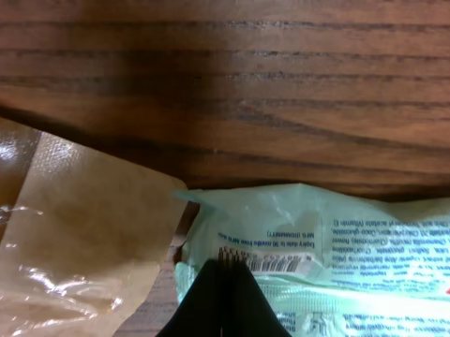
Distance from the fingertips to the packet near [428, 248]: 6.3 centimeters.
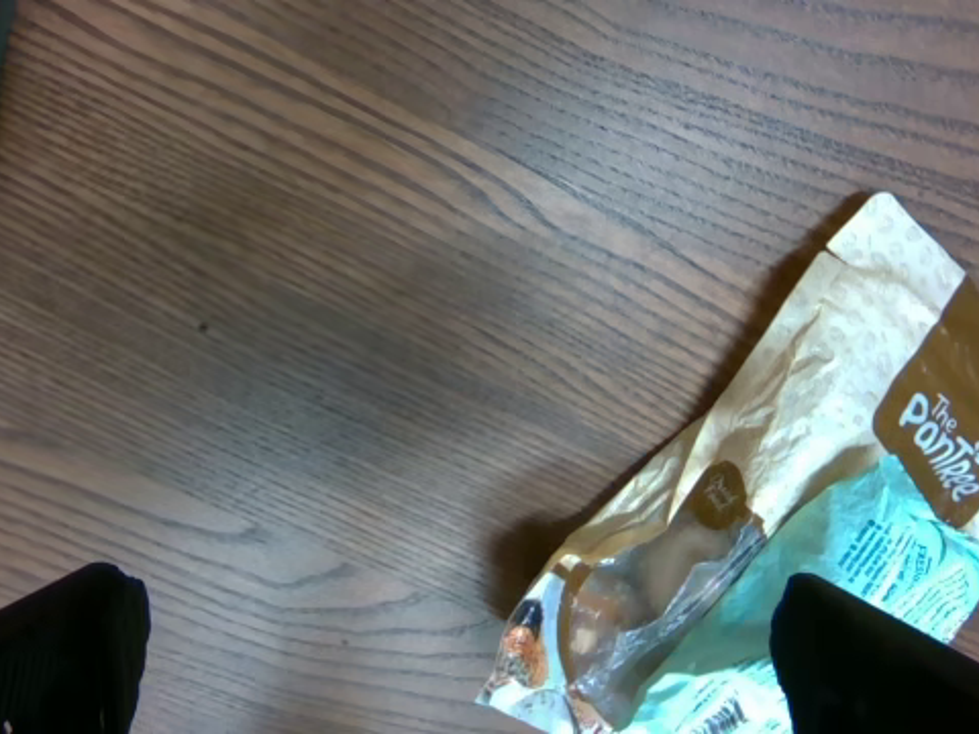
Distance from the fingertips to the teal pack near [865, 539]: 16.4 centimeters.
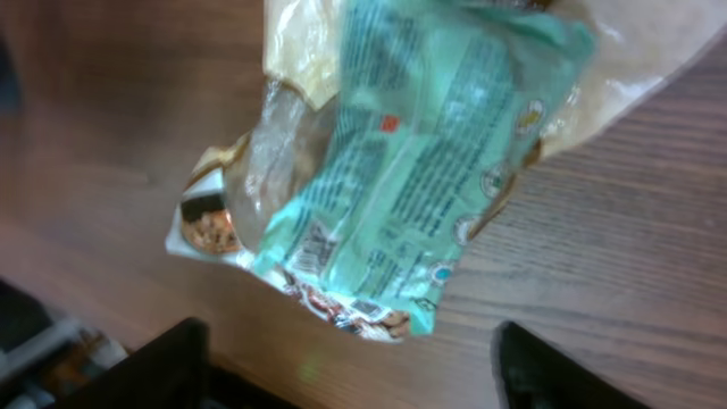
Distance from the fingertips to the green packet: 7.6 centimeters.
